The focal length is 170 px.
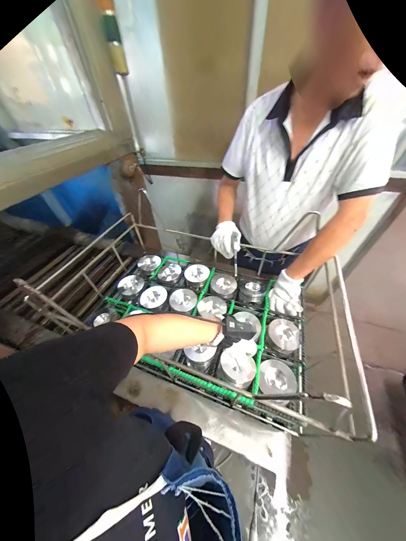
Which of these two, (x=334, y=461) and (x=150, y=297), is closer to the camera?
(x=150, y=297)

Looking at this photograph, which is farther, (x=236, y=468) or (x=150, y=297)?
(x=236, y=468)

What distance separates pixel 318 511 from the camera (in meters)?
0.807

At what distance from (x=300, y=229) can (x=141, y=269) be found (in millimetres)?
733

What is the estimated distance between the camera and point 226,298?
74.2 cm

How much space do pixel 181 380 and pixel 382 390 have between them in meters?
1.344

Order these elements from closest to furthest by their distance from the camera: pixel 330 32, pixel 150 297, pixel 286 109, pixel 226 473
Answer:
pixel 330 32, pixel 286 109, pixel 150 297, pixel 226 473

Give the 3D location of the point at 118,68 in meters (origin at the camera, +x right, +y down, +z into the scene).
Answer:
(-0.338, -0.811, 0.701)

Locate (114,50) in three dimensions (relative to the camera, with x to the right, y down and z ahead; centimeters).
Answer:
(-31.9, -79.6, 63.2)

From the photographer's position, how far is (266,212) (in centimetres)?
64.4

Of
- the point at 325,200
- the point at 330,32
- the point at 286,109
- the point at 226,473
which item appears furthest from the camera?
the point at 226,473

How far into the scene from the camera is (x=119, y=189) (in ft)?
2.813

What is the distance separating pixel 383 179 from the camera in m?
0.461

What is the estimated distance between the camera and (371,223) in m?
0.963

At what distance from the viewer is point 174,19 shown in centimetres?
64.6

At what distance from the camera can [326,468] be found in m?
0.989

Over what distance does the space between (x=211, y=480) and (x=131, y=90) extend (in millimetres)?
1431

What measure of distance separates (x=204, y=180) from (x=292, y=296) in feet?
2.943

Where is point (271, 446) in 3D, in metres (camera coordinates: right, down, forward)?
(0.186, 0.480, 0.477)

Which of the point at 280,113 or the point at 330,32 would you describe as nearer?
the point at 330,32

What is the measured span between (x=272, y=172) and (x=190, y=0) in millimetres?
715

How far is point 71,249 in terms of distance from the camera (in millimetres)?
1052

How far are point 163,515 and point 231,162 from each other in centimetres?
84.5
